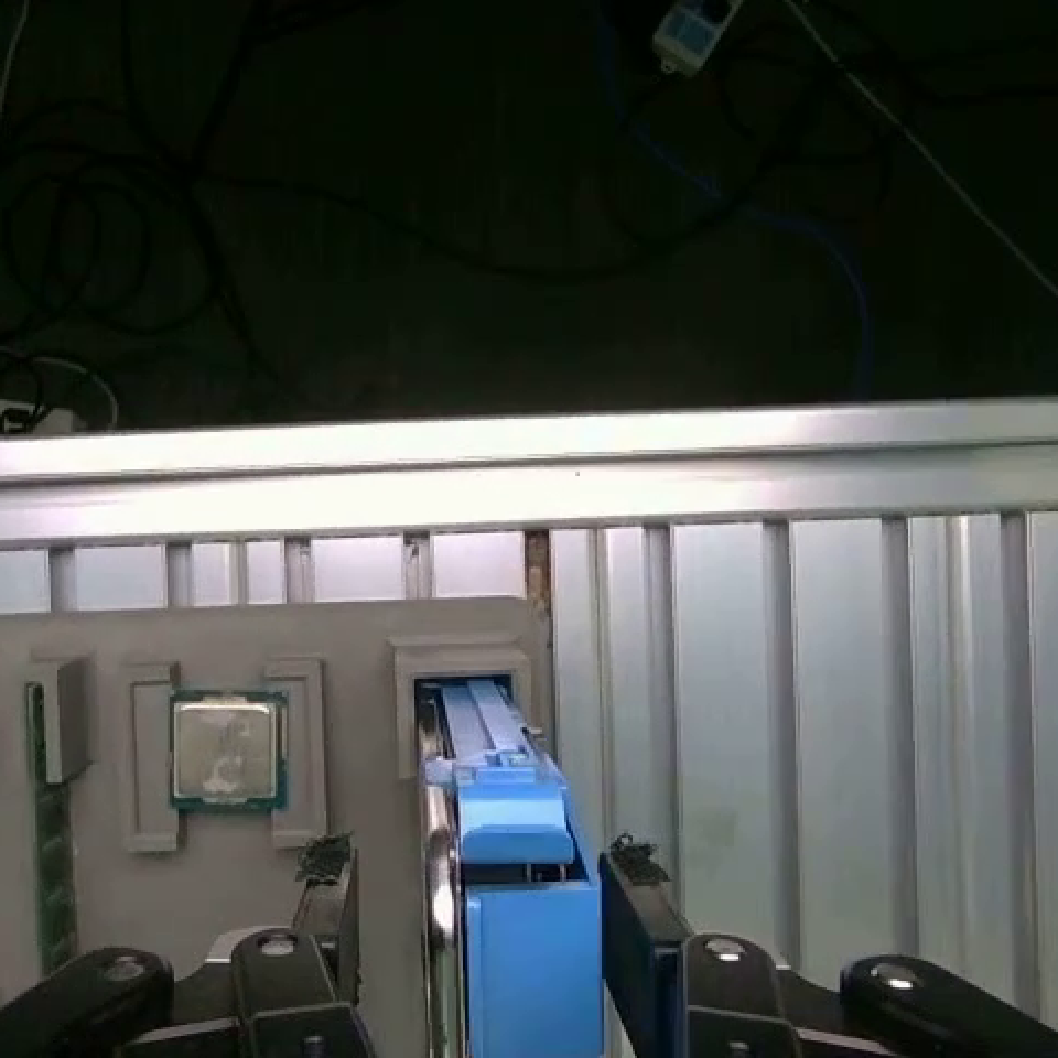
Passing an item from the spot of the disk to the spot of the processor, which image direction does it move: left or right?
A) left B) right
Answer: A)
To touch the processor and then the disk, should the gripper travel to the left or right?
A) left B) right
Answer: B)
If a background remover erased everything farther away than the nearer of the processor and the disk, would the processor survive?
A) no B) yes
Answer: A)
